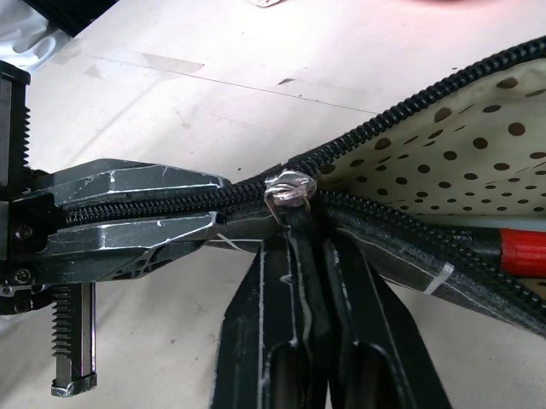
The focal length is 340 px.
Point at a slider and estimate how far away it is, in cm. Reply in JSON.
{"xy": [288, 185], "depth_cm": 7.2}
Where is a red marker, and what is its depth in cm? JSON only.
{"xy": [522, 253], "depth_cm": 10.7}
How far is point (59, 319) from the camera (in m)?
0.12
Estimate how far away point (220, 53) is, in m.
0.34
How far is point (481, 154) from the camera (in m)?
0.09
